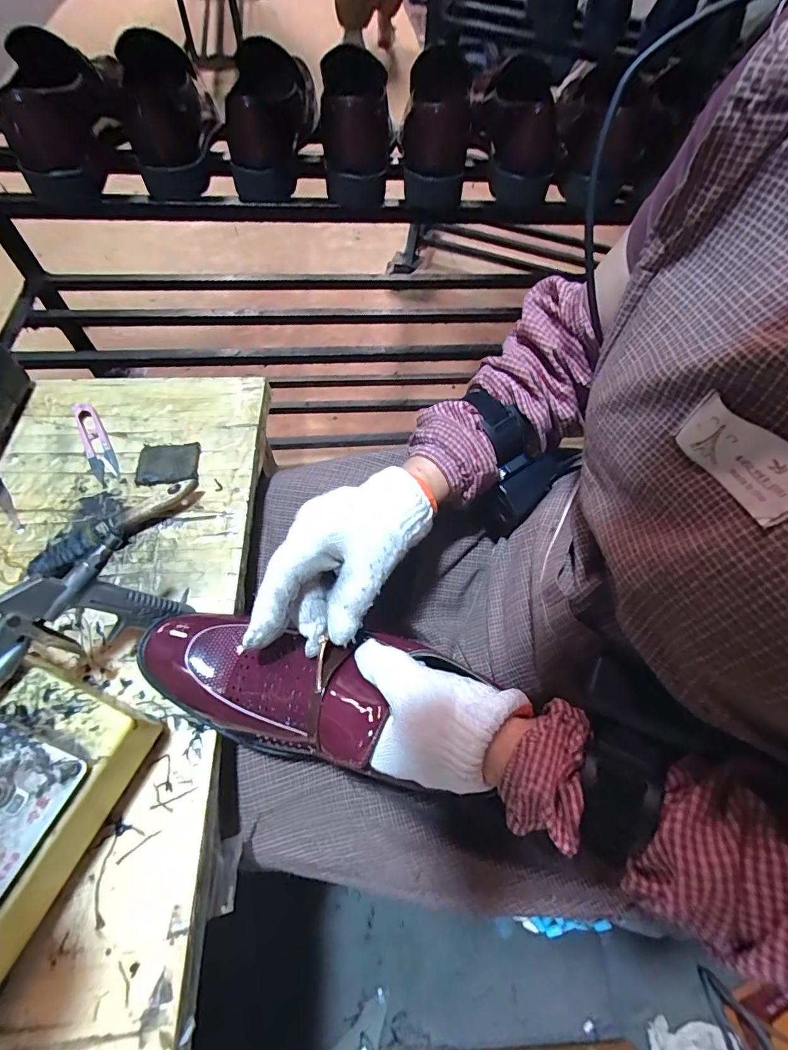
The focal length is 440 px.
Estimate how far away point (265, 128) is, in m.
0.525
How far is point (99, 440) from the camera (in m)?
0.438
